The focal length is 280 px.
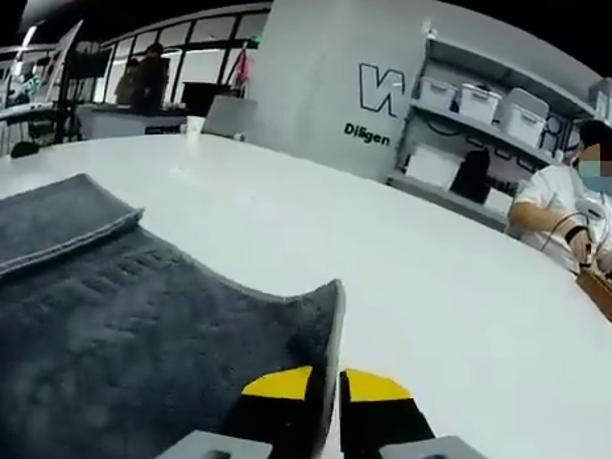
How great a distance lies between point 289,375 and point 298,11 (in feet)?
10.46

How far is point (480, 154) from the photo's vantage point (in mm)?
1884

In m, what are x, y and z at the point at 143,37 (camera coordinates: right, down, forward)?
(-3.343, -3.937, 3.927)

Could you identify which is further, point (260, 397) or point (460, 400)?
point (460, 400)

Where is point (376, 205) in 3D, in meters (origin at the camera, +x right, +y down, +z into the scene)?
(0.159, -0.056, 0.616)

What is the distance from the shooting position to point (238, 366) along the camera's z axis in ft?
0.49

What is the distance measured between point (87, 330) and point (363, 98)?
9.063 feet

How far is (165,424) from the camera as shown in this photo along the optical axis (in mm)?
99

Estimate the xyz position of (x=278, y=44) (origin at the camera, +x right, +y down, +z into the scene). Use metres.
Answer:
(-0.300, -1.930, 2.427)

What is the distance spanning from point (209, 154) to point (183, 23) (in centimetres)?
486.4

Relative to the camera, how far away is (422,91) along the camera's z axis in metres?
1.81

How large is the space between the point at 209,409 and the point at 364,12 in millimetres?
3168

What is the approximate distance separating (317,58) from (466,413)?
2.90 metres

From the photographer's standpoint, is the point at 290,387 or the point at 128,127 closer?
the point at 290,387

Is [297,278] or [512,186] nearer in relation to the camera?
[297,278]

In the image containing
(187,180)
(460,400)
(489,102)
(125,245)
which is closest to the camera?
(460,400)

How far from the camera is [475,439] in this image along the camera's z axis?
0.11 metres

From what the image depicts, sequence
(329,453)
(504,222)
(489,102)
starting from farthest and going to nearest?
(504,222), (489,102), (329,453)

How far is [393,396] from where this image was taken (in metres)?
0.08

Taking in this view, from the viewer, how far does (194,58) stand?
12.050ft

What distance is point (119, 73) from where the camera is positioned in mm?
4317

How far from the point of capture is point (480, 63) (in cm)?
157.9

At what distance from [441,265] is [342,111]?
8.230 ft
